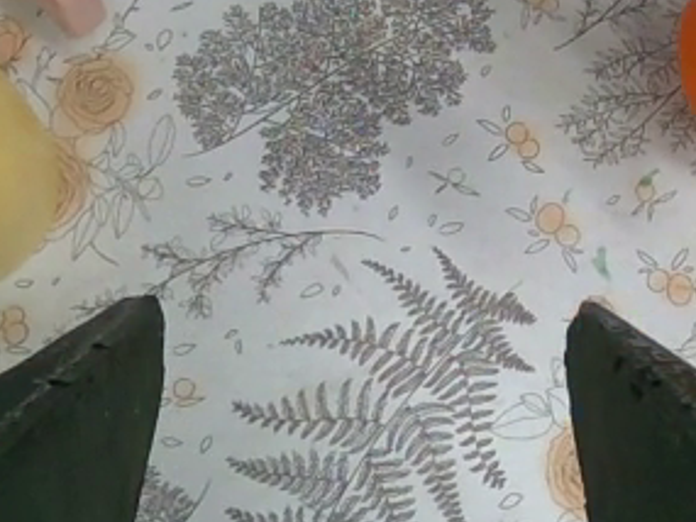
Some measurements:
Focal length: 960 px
- I need to know which is nearer the camera, the surface at <682, 452> or the surface at <418, 371>.
- The surface at <682, 452>
- What's the depth to the surface at <555, 435>?
- 36.9 cm
- Give the depth of the surface at <533, 274> relative to the camera.
- 37.5 cm
- The surface at <169, 76> from the surface at <118, 235>, distance?
- 6.4 cm
- Could you work out the distance between the surface at <418, 371> and the surface at <555, 435>?
- 5.9 cm
